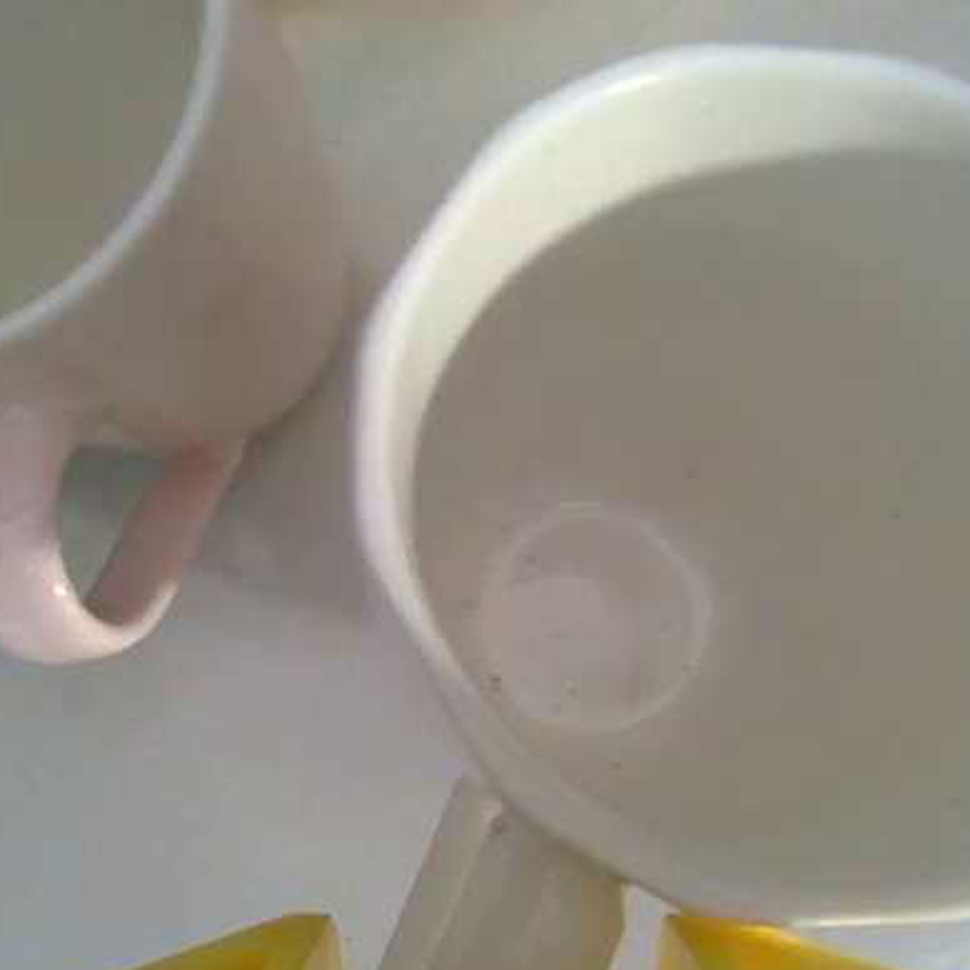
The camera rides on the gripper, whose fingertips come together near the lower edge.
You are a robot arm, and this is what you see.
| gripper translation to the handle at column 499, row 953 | 0 millimeters right / 3 millimeters up / 2 millimeters back |
